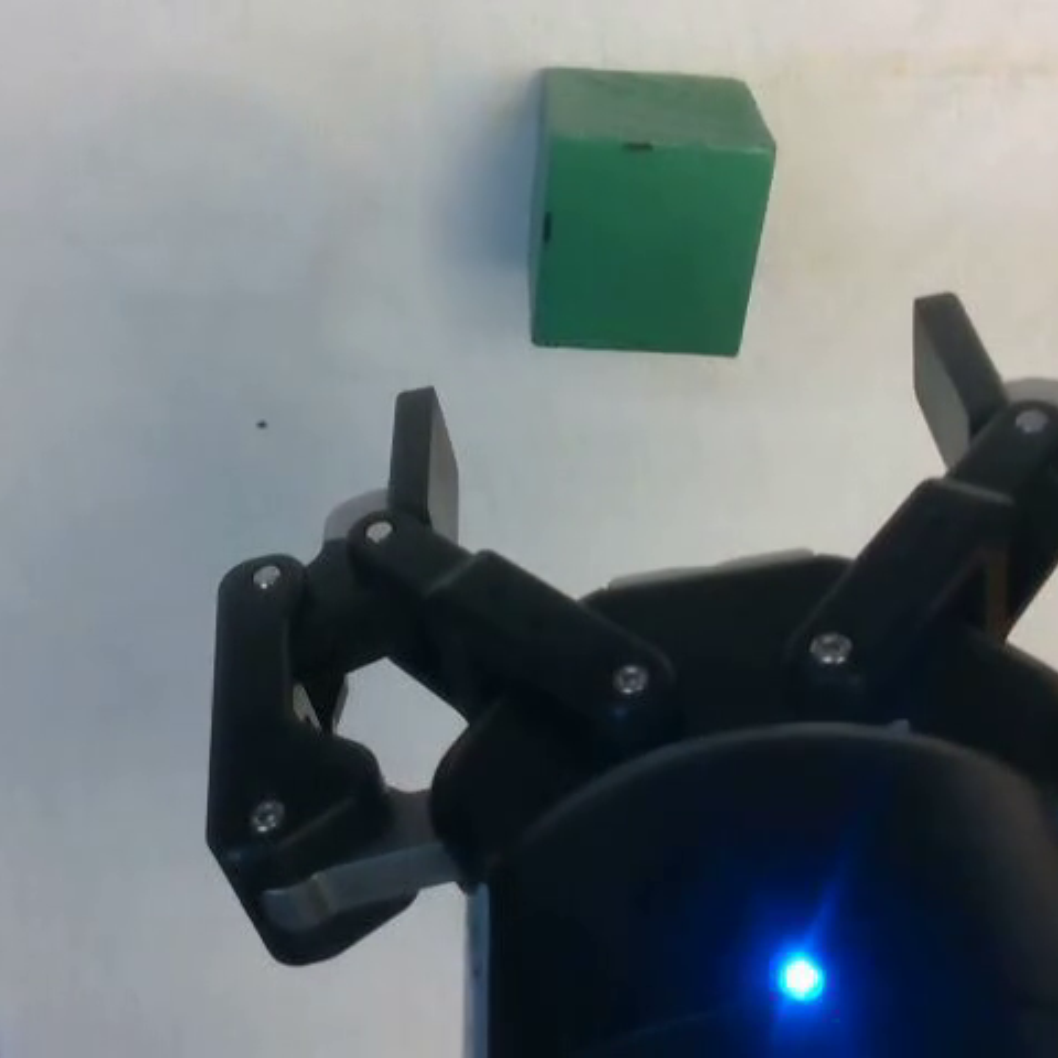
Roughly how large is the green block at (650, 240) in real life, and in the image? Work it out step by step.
Actual size ≈ 6.7 cm
Opposite edges: (644, 352), (659, 73)
Size in pixels = √((659 - 644)² + (352 - 73)²) = 279 px
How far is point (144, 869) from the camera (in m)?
0.486
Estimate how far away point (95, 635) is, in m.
0.424
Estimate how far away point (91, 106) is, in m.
0.329
